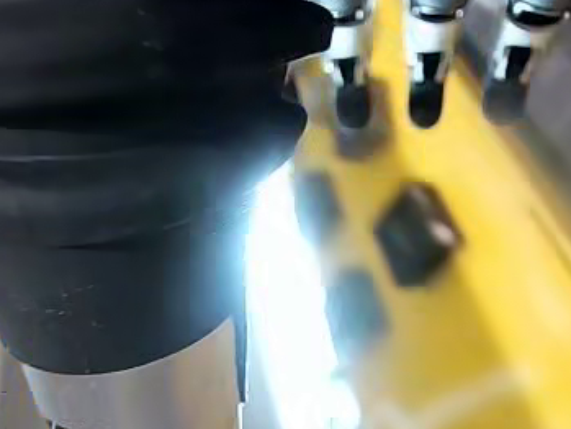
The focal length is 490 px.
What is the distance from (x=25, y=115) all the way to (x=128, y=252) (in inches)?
0.81

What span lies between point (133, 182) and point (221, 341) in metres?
0.034

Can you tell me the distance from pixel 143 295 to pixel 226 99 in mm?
29

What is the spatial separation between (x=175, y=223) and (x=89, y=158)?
1.3 cm

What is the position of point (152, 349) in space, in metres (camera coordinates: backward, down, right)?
(-0.076, 0.019, -0.018)

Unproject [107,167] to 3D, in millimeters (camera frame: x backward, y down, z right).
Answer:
(-60, -5, -20)

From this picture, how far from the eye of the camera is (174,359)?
0.078 m

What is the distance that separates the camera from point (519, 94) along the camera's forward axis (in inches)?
5.56

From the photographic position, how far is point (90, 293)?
0.070m

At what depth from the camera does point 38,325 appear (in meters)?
0.072

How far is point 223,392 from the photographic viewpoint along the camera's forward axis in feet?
0.292

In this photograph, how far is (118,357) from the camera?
0.076 meters

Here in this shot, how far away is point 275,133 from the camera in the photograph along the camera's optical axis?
0.066 meters

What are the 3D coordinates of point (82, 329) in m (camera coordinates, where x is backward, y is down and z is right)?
(-0.073, 0.015, -0.026)

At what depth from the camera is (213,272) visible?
7.5 cm

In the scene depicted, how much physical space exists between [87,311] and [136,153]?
0.96 inches

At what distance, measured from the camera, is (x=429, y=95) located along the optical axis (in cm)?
14.8
